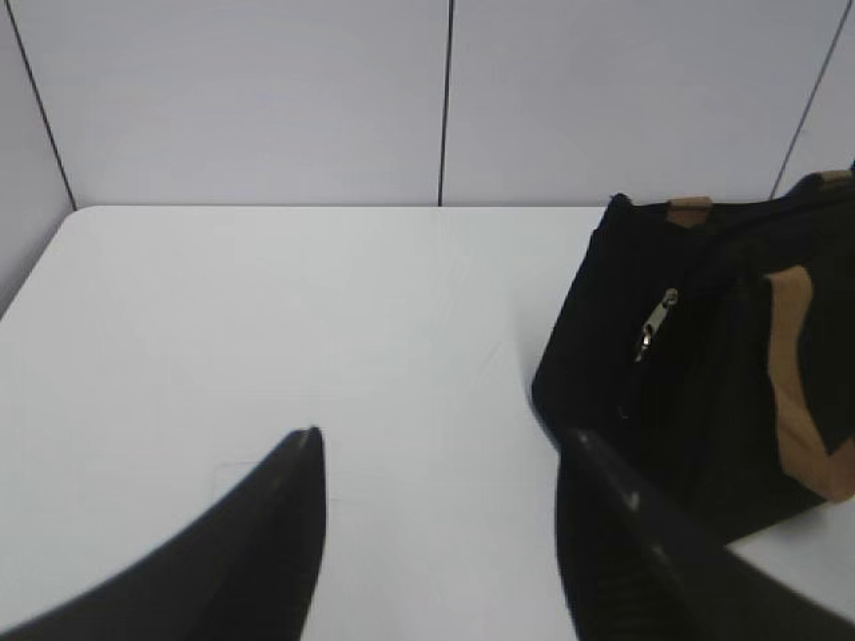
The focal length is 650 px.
From the wrist camera view, how far is the bag seen at (702, 346) from the fingertips? Give it in cm.
26.3 cm
